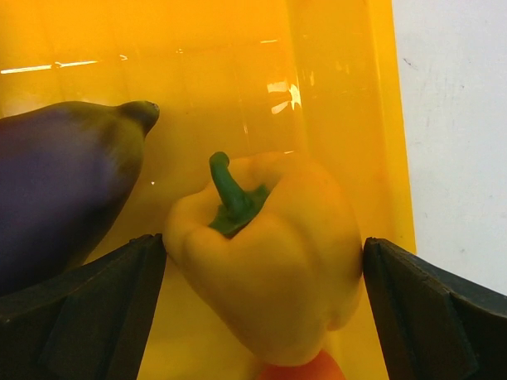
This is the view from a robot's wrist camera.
Prompt: To put a marker next to the yellow pepper at (277,249) on the side farthest from the purple eggplant at (12,224), should it go on the right or left of the yellow pepper at (277,249) in the photo?
a: left
b: right
Response: b

Prompt: Someone directly behind the camera, looking where it looks, wants to face the purple eggplant at (12,224). Should they turn right or left?
a: left
b: right
Response: a

